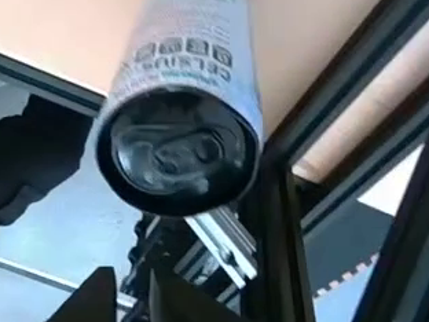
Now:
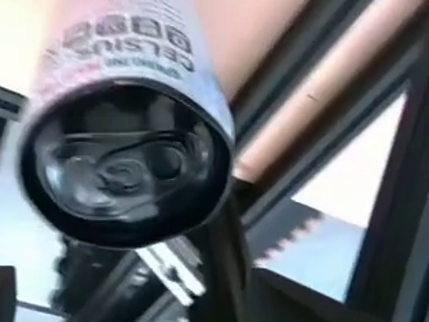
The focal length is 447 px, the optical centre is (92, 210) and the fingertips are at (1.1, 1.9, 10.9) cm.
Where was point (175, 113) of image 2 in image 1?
[214, 113]
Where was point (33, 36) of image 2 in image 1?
[116, 46]
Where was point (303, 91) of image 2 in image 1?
[368, 95]
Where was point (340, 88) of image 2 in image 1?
[406, 96]
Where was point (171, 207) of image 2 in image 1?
[211, 186]
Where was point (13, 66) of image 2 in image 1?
[97, 71]
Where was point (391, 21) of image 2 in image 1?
out of view
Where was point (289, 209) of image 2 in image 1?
[354, 210]
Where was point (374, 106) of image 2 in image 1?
out of view
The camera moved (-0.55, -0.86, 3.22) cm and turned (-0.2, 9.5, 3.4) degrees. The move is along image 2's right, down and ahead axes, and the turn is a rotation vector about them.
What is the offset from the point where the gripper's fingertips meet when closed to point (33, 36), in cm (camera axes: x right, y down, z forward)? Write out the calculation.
In image 1: (116, 46)
Lens distortion: small
Corrected for the turn = (116, 46) rotated by (0.2, -9.5, -3.4) degrees = (32, 44)
Disparity in y = 44 - 36 = 8 px, too small to triangulate
Depth by eye: about 23.8 cm
Right of the camera = (x - centre x) * depth / focal length = (33 - 92) * 23.8 / 447 = -3.1 cm
Down from the camera = (y - centre y) * depth / focal length = (36 - 210) * 23.8 / 447 = -9.3 cm
Offset = (right, down, depth) - fingertips = (-3.1, -9.3, 23.8) - (1.1, 1.9, 10.9) = (-4.2, -11.2, 12.9) cm
Is that point where the fingertips would close? no
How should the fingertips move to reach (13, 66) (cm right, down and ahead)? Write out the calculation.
In image 1: (97, 71)
Lens distortion: small
Corrected for the turn = (97, 71) rotated by (0.2, -9.5, -3.4) degrees = (14, 70)
Disparity in y = 70 - 66 = 4 px, too small to triangulate
Depth by eye: about 25.2 cm
Right of the camera = (x - centre x) * depth / focal length = (13 - 92) * 25.2 / 447 = -4.5 cm
Down from the camera = (y - centre y) * depth / focal length = (66 - 210) * 25.2 / 447 = -8.1 cm
Offset = (right, down, depth) - fingertips = (-4.5, -8.1, 25.2) - (1.1, 1.9, 10.9) = (-5.6, -10.0, 14.3) cm
Is that point where the fingertips would close? no
